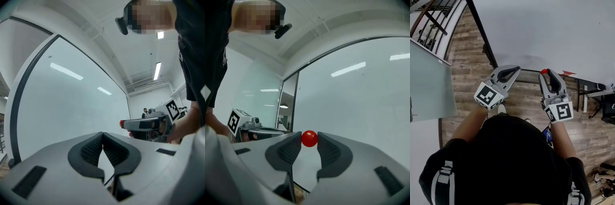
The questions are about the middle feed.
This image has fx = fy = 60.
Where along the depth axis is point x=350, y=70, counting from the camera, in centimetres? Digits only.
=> 22
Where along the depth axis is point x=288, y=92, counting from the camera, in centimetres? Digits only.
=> 199
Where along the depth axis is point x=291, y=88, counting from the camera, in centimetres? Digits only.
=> 206
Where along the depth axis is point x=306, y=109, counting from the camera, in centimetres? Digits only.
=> 33
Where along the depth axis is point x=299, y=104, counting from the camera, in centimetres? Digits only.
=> 38
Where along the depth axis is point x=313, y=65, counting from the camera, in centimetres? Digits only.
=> 41
